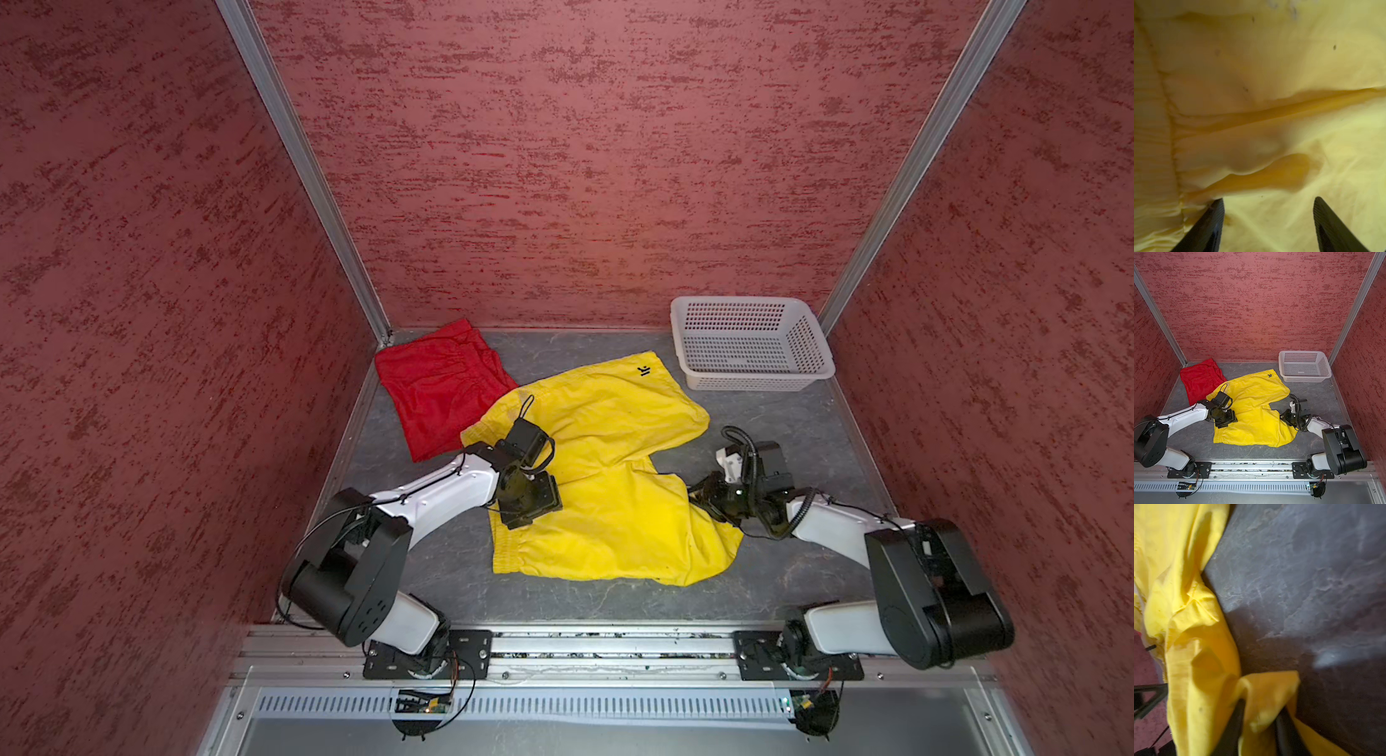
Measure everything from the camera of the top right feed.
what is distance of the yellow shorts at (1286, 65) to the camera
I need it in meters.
About 0.083 m.
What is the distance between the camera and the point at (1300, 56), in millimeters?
About 83 mm.
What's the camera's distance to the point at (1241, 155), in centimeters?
About 9.1 cm.
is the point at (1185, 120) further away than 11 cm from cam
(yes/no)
No.
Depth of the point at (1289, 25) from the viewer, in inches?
About 3.0 in.
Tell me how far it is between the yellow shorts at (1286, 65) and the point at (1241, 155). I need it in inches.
About 2.3 in.
